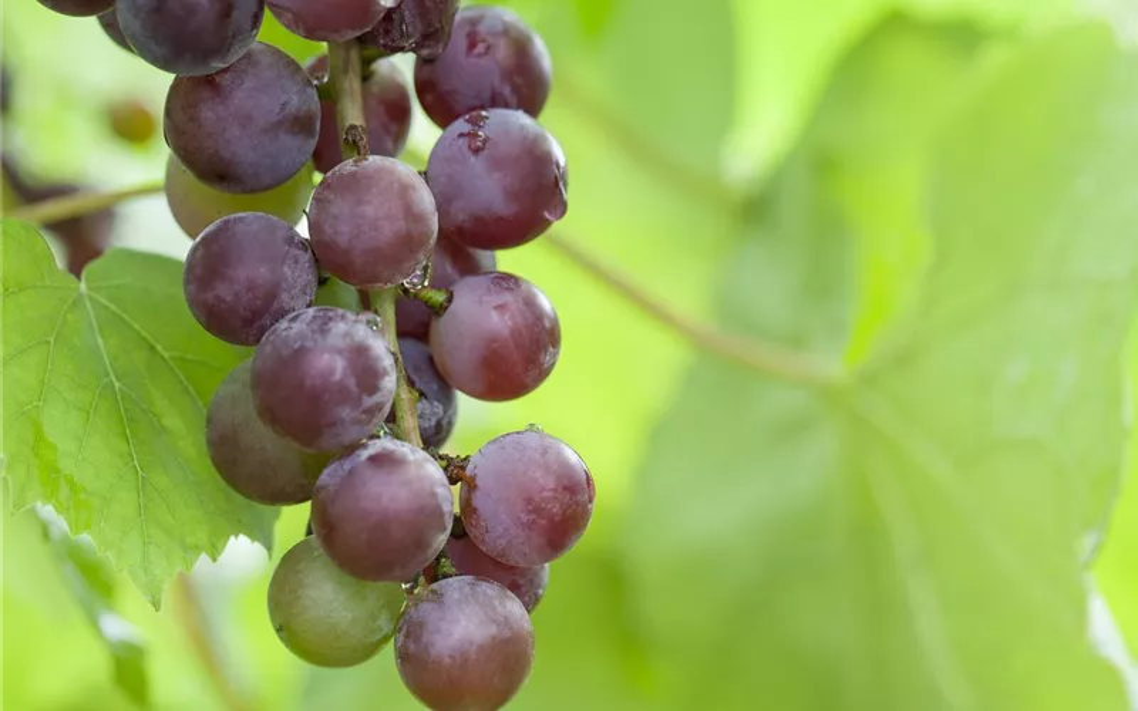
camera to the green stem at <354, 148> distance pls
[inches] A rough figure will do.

9in or so.

